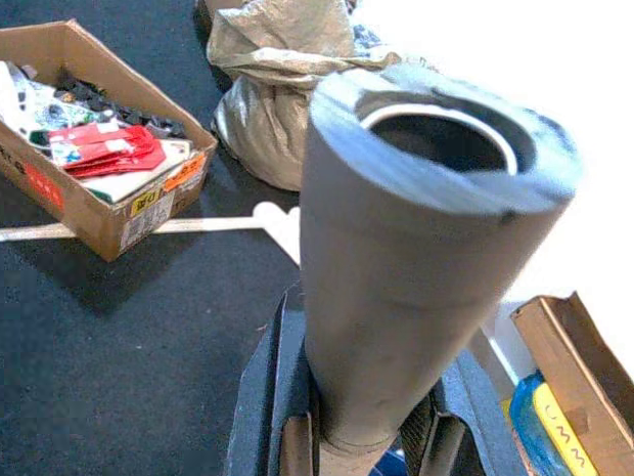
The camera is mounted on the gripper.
The thick grey handle at pixel x=417, y=249 — depth?
5.3 centimeters
Given the point at x=582, y=419 and the point at x=300, y=336, return the one farther from the camera.
the point at x=582, y=419
Distance from camera: which is greater, the point at x=288, y=141 or the point at x=376, y=402?
the point at x=288, y=141
I want to know how far the point at x=18, y=97 is from the camera.
85.8 centimeters
